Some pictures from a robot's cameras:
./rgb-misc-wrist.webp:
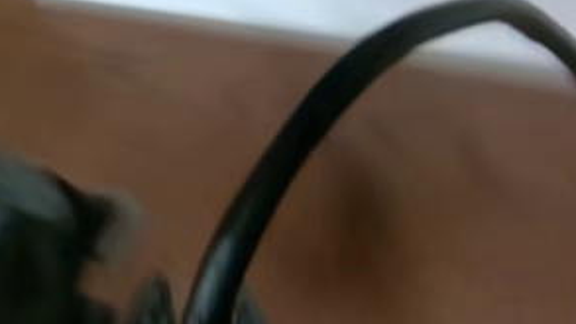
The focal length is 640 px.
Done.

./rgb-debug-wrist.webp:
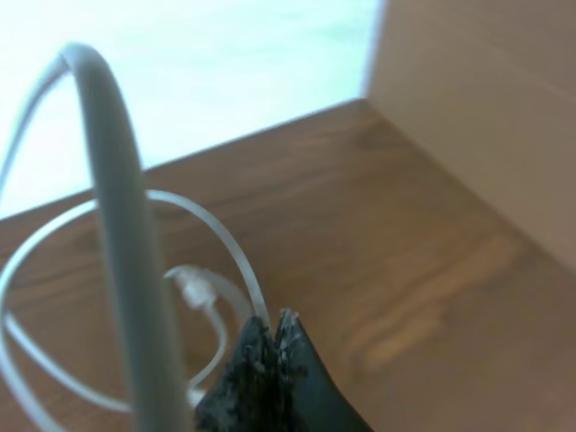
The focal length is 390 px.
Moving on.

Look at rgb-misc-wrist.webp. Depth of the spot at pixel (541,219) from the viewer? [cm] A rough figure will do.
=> Approximately 60 cm
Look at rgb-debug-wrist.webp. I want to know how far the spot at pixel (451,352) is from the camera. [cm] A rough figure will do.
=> Approximately 39 cm
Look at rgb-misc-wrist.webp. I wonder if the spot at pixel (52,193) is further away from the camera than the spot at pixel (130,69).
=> No
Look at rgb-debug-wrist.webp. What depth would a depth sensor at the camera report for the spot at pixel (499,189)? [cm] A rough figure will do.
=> Approximately 49 cm
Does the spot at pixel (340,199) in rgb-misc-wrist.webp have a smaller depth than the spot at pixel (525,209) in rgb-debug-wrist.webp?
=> No
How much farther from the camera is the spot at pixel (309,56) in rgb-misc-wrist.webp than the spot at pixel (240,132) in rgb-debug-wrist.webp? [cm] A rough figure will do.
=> 20 cm
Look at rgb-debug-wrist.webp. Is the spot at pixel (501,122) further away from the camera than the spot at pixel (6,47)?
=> Yes
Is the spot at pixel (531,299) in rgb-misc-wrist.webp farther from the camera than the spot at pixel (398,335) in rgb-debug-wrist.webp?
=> Yes
